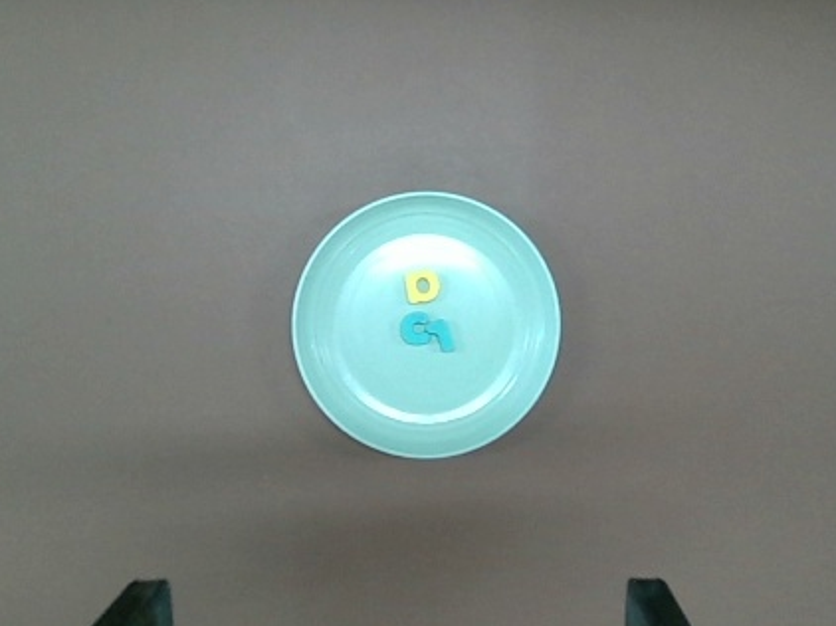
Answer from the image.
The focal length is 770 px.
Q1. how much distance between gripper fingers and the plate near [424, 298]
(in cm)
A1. 42.7 cm

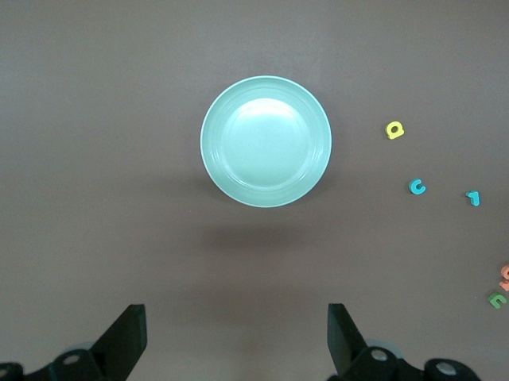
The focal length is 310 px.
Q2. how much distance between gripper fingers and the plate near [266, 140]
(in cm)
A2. 35.3 cm

